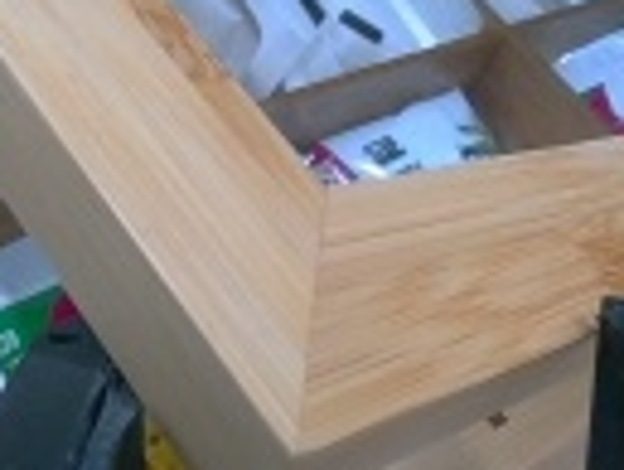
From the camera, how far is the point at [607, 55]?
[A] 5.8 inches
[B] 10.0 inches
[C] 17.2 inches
[B]
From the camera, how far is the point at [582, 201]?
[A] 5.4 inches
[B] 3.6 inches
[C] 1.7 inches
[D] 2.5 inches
[A]
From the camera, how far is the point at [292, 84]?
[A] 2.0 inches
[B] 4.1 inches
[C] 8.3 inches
[C]
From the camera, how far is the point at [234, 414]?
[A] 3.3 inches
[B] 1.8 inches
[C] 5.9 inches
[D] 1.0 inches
[A]
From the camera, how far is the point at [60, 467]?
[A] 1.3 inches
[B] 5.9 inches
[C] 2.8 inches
[C]
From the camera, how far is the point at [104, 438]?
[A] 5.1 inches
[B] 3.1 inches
[B]
